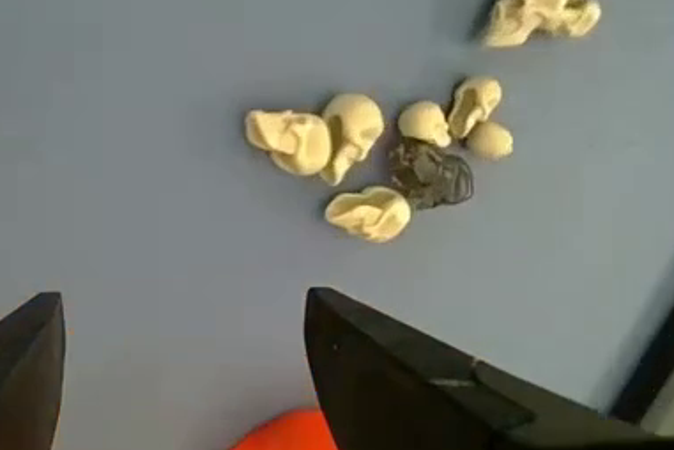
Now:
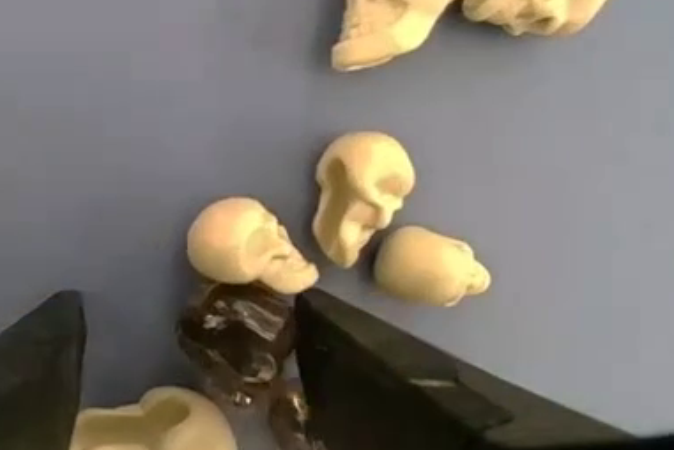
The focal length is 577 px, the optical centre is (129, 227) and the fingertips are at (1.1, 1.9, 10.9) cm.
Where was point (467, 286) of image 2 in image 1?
[509, 151]
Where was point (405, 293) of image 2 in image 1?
[482, 152]
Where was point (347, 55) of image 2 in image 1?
[492, 43]
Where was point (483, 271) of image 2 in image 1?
[514, 146]
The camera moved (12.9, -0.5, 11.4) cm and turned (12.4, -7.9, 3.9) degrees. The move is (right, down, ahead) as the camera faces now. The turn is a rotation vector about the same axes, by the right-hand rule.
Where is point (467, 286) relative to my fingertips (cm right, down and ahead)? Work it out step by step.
Match in image 1: (509, 151)
Lens distortion: small
Without the rotation = (509, 151) rotated by (-12.4, 7.9, -3.9) degrees = (628, 244)
Parallax in x = 628 − 467 = 161 px
Pixels from centre = 628 − 129 = 499 px
Depth = (focal length × move right − pixels from centre × move ahead) ÷ parallax = (577 × 12.9 − 499 × 11.4) ÷ 161 = (7443.3 − 5688.6) ÷ 161 = 1754.7 ÷ 161 = 10.9 cm
Right of the camera = (x − centre x) × depth ÷ focal length = (467 − 129) × 10.9 ÷ 577 = 6.4 cm
Down from the camera = (y − centre y) × depth ÷ focal length = (286 − 227) × 10.9 ÷ 577 = 1.1 cm
From the fingertips = (right, down, depth) − fingertips = (6.4, 1.1, 10.9) − (1.1, 1.9, 10.9) = (5.3, -0.8, 0.0) cm
If I closed now, would that point be between the fingertips? no
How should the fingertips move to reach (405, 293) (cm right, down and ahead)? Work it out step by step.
Match in image 1: (482, 152)
Lens distortion: small
Without the rotation = (482, 152) rotated by (-12.4, 7.9, -3.9) degrees = (596, 247)
Parallax in x = 596 − 405 = 191 px
Pixels from centre = 596 − 129 = 467 px
Depth = (focal length × move right − pixels from centre × move ahead) ÷ parallax = (577 × 12.9 − 467 × 11.4) ÷ 191 = (7443.3 − 5323.8) ÷ 191 = 2119.5 ÷ 191 = 11.1 cm
Right of the camera = (x − centre x) × depth ÷ focal length = (405 − 129) × 11.1 ÷ 577 = 5.3 cm
Down from the camera = (y − centre y) × depth ÷ focal length = (293 − 227) × 11.1 ÷ 577 = 1.3 cm
From the fingertips = (right, down, depth) − fingertips = (5.3, 1.3, 11.1) − (1.1, 1.9, 10.9) = (4.2, -0.6, 0.2) cm
If I closed now, would that point be between the fingertips? maybe
